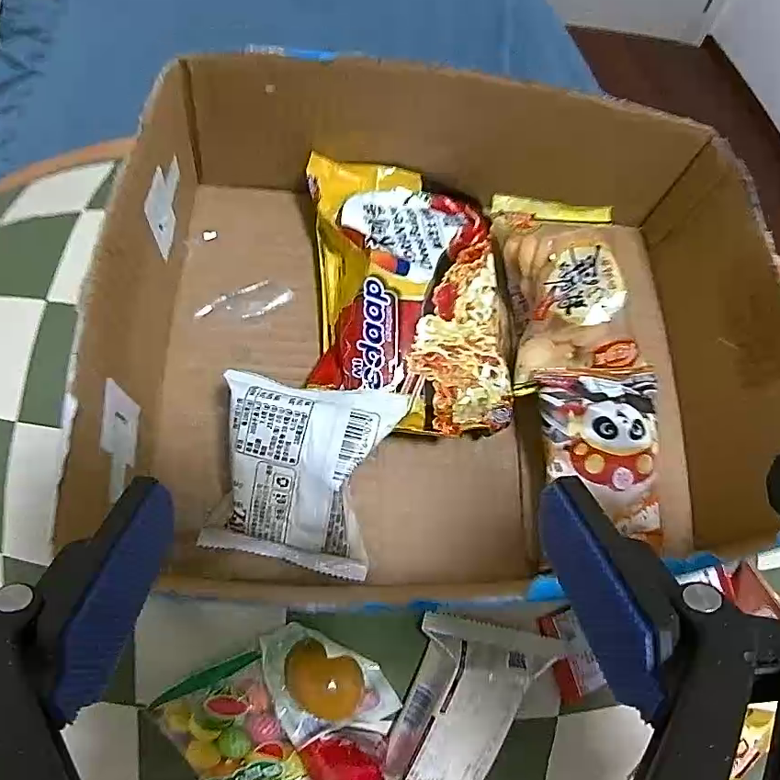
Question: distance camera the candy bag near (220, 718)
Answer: 23.3 centimetres

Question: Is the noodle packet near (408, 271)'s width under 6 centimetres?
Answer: No

